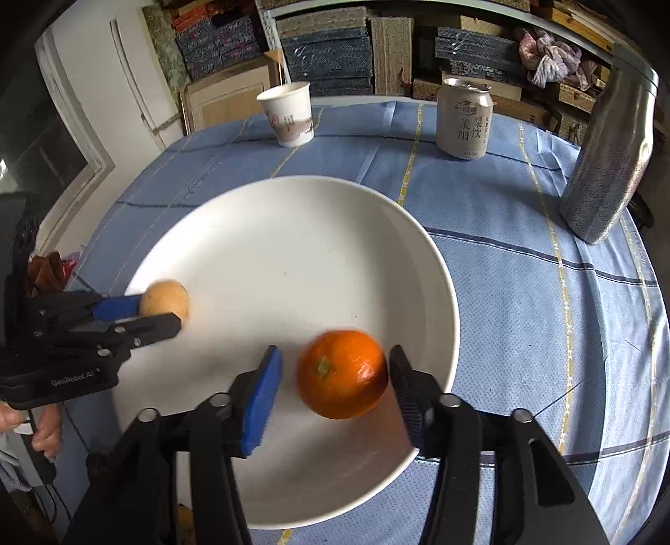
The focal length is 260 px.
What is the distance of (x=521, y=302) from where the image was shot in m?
0.15

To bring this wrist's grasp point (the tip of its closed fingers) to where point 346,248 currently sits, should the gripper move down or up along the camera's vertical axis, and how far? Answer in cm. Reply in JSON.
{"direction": "up", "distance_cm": 6.4}

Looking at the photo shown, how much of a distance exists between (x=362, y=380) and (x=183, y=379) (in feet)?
0.45

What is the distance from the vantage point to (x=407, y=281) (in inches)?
6.17

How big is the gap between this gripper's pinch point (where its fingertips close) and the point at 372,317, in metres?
0.04

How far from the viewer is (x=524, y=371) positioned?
0.13 meters

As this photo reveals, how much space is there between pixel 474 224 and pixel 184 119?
5.373ft

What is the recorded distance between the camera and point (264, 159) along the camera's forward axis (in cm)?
31.3

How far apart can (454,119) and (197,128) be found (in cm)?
140.5

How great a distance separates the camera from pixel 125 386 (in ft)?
0.44

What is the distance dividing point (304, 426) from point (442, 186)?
0.783 ft

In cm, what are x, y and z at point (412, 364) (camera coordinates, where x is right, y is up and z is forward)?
(4.0, -4.2, 12.9)

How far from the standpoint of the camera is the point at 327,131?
326mm

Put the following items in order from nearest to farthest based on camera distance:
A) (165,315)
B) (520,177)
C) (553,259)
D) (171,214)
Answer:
(165,315) < (553,259) < (520,177) < (171,214)

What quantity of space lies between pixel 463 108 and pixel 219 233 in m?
0.28

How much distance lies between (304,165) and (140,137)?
1.31 meters

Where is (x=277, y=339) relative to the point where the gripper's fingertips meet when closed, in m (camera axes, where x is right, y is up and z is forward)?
(-0.040, 0.001, 0.034)

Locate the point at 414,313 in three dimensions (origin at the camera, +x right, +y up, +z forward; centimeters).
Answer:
(4.5, -1.6, 14.5)

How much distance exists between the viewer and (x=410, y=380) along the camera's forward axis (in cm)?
8.8

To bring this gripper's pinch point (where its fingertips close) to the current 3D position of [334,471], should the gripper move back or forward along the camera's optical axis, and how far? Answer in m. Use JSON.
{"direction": "back", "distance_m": 0.023}

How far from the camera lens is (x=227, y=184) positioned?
295 mm

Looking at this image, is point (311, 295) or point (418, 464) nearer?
point (418, 464)

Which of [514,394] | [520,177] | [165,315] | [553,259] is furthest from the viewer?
[520,177]

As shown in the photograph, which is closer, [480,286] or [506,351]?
[506,351]

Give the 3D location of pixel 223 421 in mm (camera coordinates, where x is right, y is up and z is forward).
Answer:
(-33, -40, 63)

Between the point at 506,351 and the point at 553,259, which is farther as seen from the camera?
the point at 553,259

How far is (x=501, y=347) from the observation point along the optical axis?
14.2 cm
